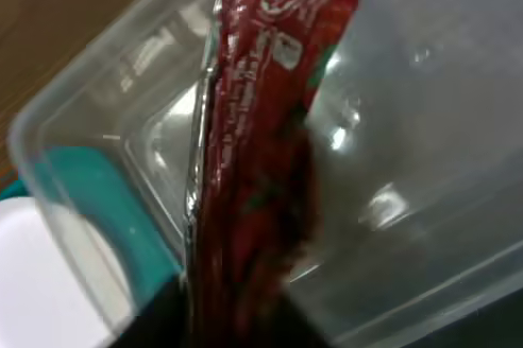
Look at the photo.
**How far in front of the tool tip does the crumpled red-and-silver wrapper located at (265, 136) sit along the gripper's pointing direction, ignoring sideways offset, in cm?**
0.9cm.

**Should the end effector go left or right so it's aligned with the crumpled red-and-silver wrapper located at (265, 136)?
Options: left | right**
right

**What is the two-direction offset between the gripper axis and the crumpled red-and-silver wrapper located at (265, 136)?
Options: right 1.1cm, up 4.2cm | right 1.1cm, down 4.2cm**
right 1.1cm, up 4.2cm

